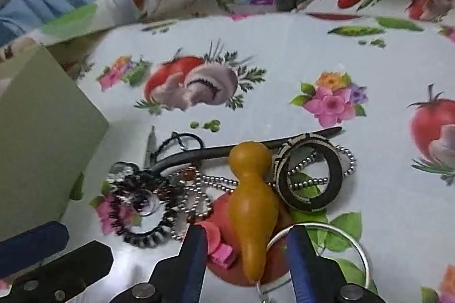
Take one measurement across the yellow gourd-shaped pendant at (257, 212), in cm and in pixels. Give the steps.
Real size ≈ 3.0 cm
Edge pixels: (227, 212), (280, 212)
Size in the image = 280 − 227 = 53 px
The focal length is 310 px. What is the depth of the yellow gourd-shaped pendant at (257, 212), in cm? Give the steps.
Depth = focal length × real size / size in the image = 310 × 3.0 / 53 = 17.5 cm
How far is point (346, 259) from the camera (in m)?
0.164
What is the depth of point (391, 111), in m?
0.208
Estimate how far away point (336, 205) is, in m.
0.183
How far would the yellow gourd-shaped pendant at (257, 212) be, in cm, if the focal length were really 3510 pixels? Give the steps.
Depth = focal length × real size / size in the image = 3510 × 3.0 / 53 = 198.7 cm
